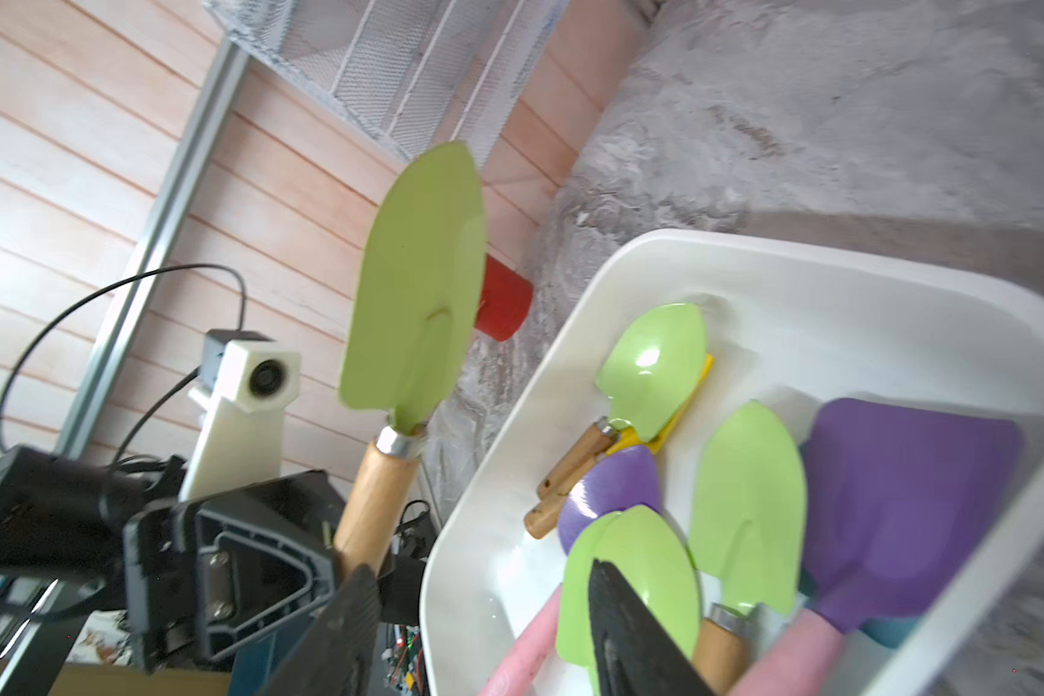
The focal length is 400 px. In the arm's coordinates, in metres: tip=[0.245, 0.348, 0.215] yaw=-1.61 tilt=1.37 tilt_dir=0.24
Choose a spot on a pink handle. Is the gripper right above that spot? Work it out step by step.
Pink handle: at (500, 694)
Where the gripper would land: (796, 666)
Gap right in the picture ≈ -0.199 m
Gap up in the picture ≈ 0.008 m (measured parallel to the ground, though from here the point appears below the landing spot)
Picture right, in the arm's axes = (cos(yaw), sin(yaw)) = (cos(-1.61), sin(-1.61)) = (-0.039, -0.999)
Picture up, in the arm's axes = (-sin(yaw), cos(yaw)) = (0.999, -0.039)
Move = gap right · picture right + gap up · picture up = -0.199 · (-0.039, -0.999) + 0.008 · (0.999, -0.039) = (0.016, 0.198) m
Target = tip + move = (0.245, 0.348) + (0.016, 0.198) = (0.261, 0.546) m
Length of the move = √(0.016² + 0.198²) = 0.199 m
Lined up (within 0.02 m)? 0.199 ≥ 0.02, so no
